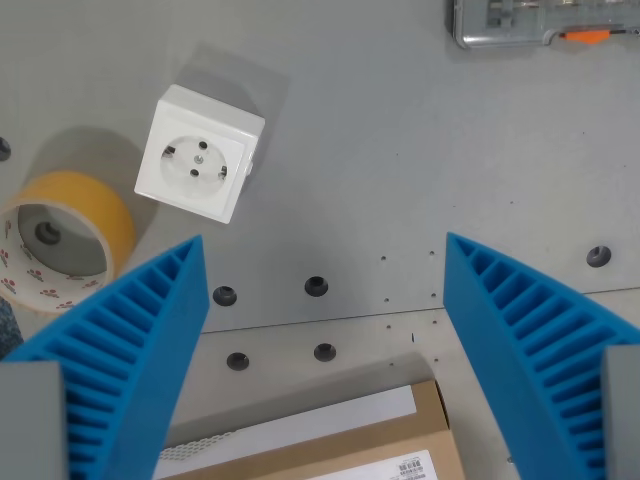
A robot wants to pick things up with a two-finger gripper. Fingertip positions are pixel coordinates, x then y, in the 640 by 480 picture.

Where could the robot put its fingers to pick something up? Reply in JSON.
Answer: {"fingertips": [[138, 129], [264, 173]]}

